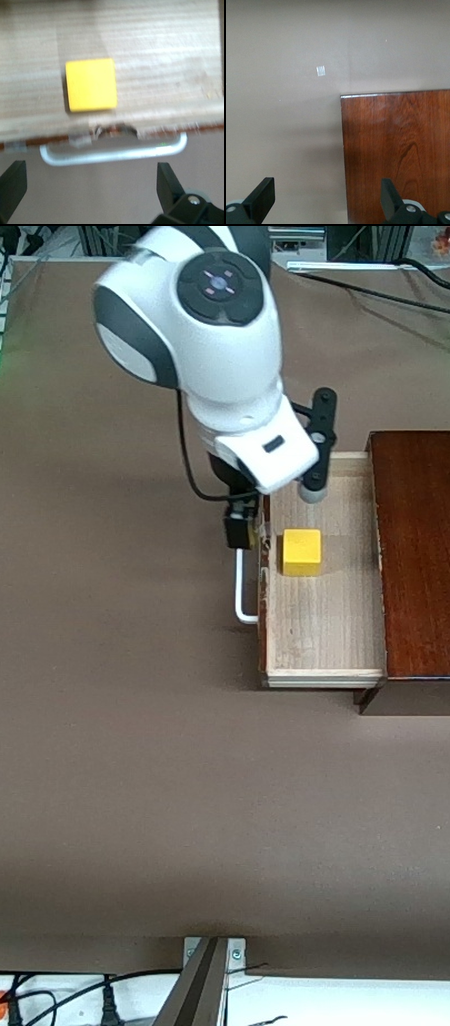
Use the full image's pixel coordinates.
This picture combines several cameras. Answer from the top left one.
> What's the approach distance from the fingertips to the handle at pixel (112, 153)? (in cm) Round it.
13 centimetres.
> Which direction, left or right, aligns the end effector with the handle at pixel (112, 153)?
Right.
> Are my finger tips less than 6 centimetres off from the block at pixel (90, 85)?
Nope.
